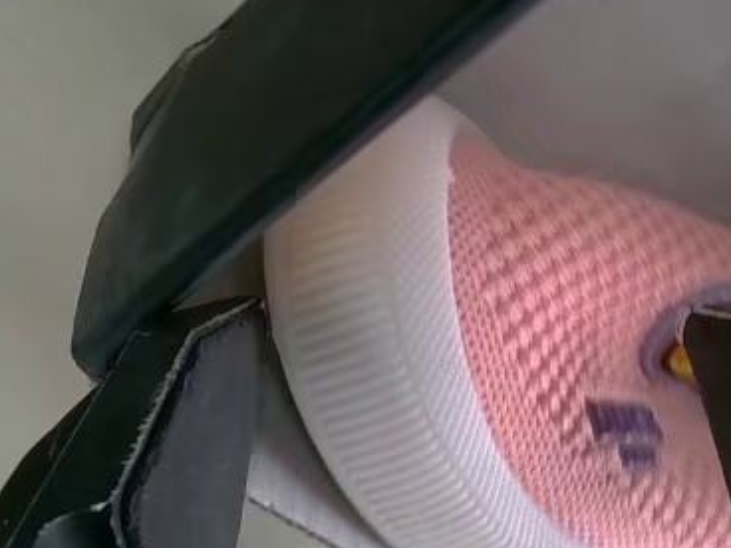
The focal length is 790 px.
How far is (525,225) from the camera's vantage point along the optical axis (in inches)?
4.04

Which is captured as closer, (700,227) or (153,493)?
(153,493)

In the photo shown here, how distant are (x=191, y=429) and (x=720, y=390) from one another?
62mm

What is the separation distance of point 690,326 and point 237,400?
0.06 meters

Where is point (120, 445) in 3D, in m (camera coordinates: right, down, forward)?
(-0.020, 0.014, 0.065)

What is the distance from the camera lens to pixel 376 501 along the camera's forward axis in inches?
3.89

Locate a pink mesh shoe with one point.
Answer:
[583,358]

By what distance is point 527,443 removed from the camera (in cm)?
10.1

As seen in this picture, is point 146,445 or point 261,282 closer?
point 146,445

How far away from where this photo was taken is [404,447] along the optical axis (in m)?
0.10

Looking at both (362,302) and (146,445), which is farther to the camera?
(362,302)

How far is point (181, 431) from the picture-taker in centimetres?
7.0

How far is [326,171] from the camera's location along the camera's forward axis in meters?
0.06

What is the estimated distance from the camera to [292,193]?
6.6cm

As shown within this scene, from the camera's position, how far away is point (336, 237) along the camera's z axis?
0.09m

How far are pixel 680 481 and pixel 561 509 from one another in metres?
0.02

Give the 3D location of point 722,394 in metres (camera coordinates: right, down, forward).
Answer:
(0.043, 0.015, 0.092)
